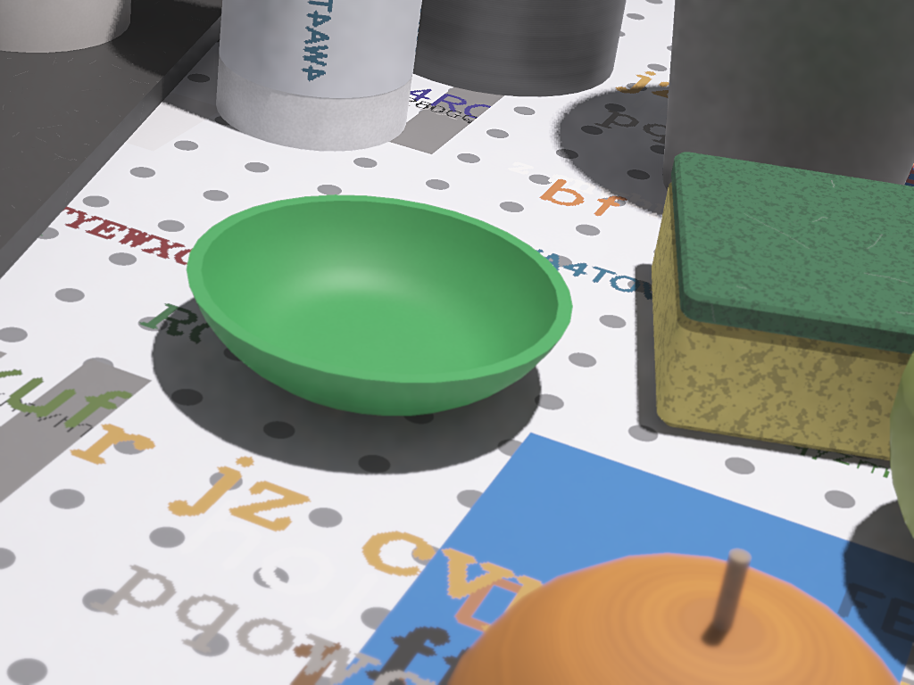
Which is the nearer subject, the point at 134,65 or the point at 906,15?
the point at 906,15

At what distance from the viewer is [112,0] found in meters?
0.478

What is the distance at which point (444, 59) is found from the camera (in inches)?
19.87

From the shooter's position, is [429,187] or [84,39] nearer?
[429,187]

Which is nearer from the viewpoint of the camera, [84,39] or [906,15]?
[906,15]

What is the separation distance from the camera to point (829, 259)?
365 millimetres

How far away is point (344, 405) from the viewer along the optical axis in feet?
1.093

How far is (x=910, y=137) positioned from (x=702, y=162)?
0.067m

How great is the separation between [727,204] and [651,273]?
0.137ft

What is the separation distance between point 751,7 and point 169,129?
0.501 feet

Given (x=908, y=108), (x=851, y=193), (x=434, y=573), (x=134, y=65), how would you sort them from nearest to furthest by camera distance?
(x=434, y=573) → (x=851, y=193) → (x=908, y=108) → (x=134, y=65)

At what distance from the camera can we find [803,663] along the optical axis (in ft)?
0.671

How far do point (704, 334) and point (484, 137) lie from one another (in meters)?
0.148

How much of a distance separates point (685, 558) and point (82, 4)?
30.2 centimetres

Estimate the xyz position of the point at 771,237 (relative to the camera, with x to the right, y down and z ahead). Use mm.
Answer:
(67, -22, 371)

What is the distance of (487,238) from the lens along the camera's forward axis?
1.253 feet

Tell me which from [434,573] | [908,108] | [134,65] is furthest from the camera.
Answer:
[134,65]

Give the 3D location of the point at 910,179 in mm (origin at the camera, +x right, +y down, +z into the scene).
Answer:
(128, -46, 492)

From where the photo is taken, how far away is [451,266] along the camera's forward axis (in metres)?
0.385

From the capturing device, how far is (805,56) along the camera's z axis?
16.25 inches

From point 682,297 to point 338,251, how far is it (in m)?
0.081

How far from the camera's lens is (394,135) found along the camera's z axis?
469 mm

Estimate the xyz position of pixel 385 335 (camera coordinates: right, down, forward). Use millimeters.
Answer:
(-15, -1, 369)
